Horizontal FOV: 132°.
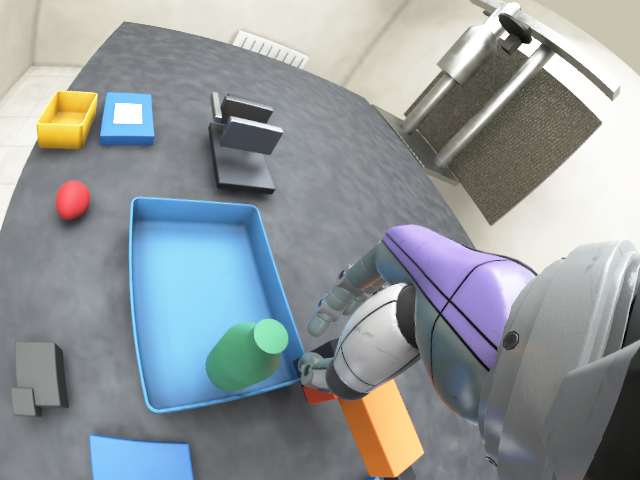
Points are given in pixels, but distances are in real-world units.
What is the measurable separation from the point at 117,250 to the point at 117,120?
0.229 meters

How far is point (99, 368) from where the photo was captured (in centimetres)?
18.2

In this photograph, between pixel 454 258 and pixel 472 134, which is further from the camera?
pixel 472 134

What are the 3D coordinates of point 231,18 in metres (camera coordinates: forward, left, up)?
(1.667, 0.712, 1.781)

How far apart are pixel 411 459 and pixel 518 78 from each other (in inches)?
56.71

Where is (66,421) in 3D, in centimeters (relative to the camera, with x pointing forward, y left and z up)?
(13.2, 22.1, -15.8)

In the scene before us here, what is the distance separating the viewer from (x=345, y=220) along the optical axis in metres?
0.528

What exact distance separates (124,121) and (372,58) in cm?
264.7

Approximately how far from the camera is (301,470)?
0.222 metres

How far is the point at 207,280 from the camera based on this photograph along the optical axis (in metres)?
0.299

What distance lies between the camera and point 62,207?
21.2 centimetres

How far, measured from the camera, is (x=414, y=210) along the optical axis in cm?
74.3

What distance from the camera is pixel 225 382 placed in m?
0.180

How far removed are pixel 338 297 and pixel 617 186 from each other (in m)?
1.776

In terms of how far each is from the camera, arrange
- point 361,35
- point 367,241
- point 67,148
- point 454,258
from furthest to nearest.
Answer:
point 361,35
point 367,241
point 67,148
point 454,258

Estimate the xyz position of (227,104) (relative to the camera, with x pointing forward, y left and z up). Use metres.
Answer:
(0.400, 0.151, 0.221)

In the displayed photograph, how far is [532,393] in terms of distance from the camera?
0.101 ft

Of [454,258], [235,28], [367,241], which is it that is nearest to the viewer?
[454,258]

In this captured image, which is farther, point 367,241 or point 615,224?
point 615,224

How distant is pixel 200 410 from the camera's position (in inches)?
8.48

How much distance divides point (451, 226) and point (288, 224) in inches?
25.01

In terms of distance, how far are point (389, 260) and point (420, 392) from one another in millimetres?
367

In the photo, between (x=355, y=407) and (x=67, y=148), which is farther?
(x=67, y=148)
